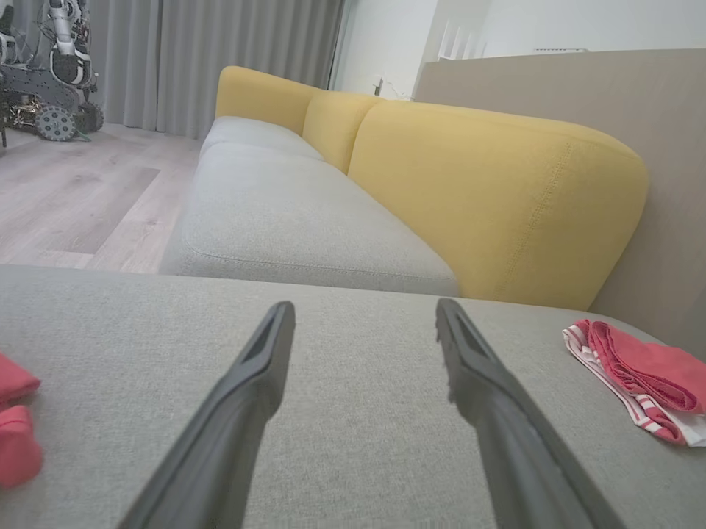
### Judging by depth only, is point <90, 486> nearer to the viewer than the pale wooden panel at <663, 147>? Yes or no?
yes

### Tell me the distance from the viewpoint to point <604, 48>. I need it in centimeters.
113.0

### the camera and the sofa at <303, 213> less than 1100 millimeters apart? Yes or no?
yes

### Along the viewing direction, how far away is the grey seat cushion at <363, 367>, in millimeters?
322

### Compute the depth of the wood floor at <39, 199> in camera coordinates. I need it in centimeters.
138.6

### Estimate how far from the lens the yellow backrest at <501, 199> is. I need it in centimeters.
73.4

